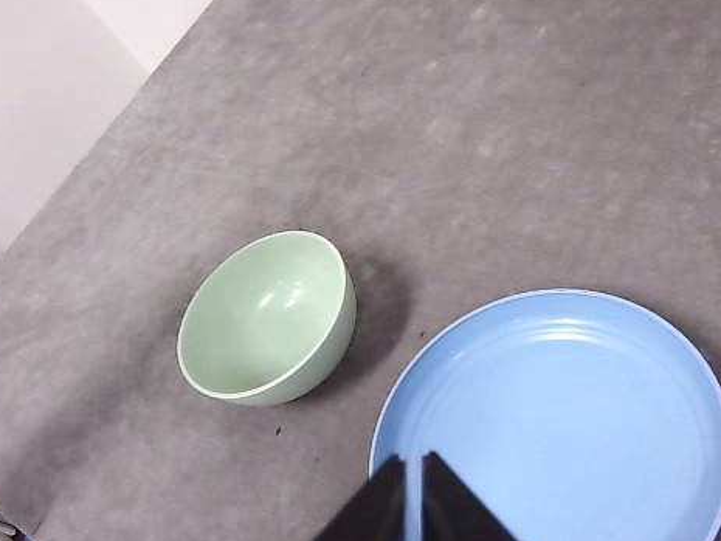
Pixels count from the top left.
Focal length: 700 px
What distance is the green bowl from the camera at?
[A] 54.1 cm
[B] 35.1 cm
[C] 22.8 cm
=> A
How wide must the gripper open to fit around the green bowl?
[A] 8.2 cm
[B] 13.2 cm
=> B
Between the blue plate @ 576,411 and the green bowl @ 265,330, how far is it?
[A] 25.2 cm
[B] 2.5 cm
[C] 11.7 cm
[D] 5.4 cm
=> A
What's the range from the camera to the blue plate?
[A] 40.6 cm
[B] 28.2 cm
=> A
